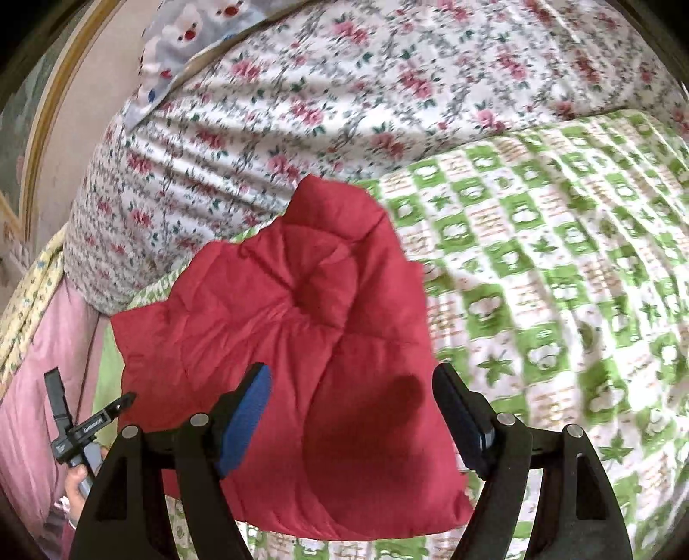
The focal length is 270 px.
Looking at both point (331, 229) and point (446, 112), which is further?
point (446, 112)

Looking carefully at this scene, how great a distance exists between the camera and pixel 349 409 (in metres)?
0.134

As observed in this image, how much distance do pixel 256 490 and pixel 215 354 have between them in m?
0.109

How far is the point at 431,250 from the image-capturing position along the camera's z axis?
255 mm

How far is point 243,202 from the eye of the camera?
1.181ft

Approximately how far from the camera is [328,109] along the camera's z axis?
0.268m

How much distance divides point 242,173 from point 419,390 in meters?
0.342

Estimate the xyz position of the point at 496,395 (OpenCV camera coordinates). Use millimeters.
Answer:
(102, 70, 154)

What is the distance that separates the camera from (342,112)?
0.881ft

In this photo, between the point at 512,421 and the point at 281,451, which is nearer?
the point at 512,421

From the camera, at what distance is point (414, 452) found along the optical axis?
4.28 inches

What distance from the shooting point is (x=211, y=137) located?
279 millimetres

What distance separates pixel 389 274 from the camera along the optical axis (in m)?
0.170

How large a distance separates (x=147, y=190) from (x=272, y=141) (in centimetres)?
22.6

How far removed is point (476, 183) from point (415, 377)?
0.233m

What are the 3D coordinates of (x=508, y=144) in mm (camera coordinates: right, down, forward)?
(196, -185, 245)

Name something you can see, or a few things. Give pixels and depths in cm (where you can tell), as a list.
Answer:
- pink blanket (34, 387)
- green checkered cartoon sheet (560, 267): 17.3 cm

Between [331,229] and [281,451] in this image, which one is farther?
[331,229]
